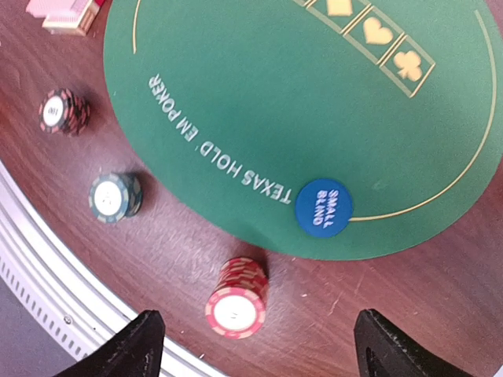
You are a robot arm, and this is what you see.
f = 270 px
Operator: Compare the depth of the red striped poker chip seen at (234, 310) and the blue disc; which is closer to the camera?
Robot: The red striped poker chip
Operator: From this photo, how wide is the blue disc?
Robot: ~4.9 cm
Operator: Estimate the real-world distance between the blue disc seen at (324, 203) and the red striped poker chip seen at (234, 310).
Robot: ~11.0 cm
